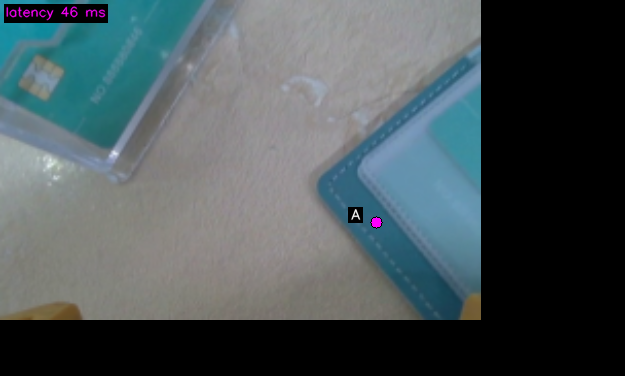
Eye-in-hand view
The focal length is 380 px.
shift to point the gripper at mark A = right: 0.031 m, up: 0.012 m
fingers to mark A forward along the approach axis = 0.024 m
